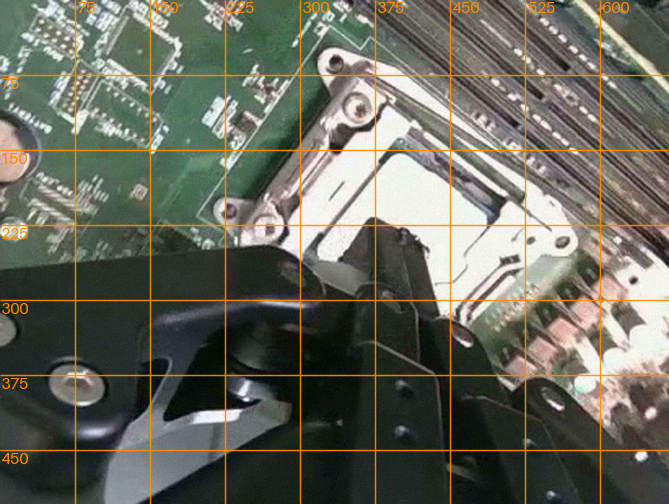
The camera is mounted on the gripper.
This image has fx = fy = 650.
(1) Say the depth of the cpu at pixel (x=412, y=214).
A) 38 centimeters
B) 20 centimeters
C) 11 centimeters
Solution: B) 20 centimeters
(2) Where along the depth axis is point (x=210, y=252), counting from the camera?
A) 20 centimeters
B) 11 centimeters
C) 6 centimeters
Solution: B) 11 centimeters
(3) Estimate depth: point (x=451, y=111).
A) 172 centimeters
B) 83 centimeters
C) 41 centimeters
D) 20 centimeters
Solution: D) 20 centimeters
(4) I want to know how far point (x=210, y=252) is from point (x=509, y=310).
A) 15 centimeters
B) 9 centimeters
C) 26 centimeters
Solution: A) 15 centimeters
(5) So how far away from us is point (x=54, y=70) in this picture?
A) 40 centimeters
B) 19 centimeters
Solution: B) 19 centimeters
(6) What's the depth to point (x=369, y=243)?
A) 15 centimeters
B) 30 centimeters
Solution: A) 15 centimeters
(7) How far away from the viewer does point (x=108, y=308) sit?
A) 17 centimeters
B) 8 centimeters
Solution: B) 8 centimeters
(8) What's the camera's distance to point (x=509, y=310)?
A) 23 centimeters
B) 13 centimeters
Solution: A) 23 centimeters
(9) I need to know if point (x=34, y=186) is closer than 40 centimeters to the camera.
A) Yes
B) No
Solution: A) Yes
